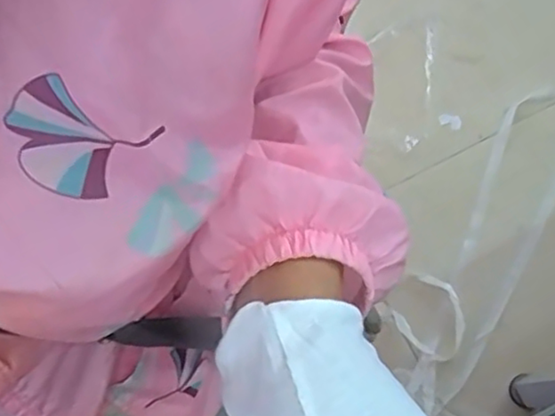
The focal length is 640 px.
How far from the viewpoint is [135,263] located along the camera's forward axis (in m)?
0.23

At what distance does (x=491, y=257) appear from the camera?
3.611ft

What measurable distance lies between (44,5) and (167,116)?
49 mm

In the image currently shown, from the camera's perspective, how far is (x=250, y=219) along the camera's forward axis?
10.00 inches

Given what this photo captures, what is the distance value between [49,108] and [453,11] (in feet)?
3.82

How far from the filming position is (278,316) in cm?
21.7

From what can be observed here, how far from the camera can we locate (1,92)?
19.5 cm

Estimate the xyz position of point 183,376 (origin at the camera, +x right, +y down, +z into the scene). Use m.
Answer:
(-0.056, 0.104, 0.398)

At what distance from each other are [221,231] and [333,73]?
0.337ft

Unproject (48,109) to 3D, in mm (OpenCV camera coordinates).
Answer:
(-66, -28, 200)

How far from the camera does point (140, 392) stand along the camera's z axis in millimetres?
381

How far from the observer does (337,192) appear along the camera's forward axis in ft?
0.82

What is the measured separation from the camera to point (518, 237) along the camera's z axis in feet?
3.58

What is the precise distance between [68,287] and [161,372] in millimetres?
177

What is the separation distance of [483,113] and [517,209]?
0.613 feet

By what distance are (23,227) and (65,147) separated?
0.091ft

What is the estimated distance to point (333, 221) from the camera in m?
0.25

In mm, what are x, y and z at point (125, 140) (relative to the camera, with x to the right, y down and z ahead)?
(-46, -20, 206)
